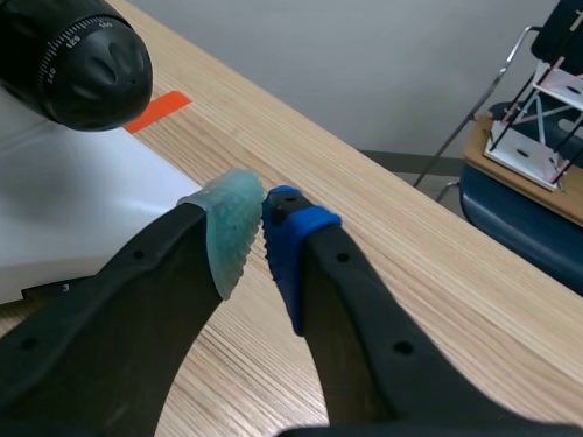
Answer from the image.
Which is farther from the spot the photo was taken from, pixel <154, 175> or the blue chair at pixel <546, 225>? the blue chair at pixel <546, 225>
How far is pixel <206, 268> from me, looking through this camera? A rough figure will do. ~0.11 metres
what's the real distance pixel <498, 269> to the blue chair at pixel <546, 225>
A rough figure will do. ~0.67 metres
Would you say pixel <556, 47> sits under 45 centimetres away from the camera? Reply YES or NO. NO
